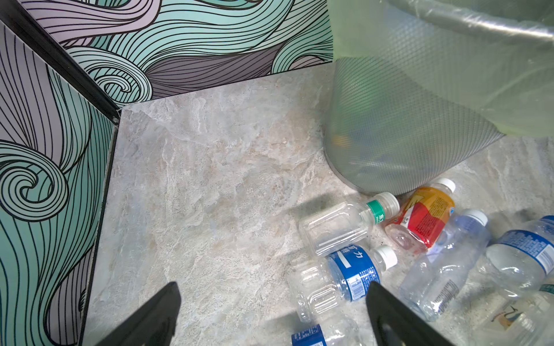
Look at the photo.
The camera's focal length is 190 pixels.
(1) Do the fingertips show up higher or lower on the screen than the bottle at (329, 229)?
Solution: lower
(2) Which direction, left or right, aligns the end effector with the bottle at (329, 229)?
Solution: right
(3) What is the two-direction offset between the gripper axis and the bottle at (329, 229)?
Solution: right 0.099 m, down 0.144 m
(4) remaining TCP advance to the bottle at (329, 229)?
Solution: 0.201 m
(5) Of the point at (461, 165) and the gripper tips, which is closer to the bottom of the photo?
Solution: the gripper tips
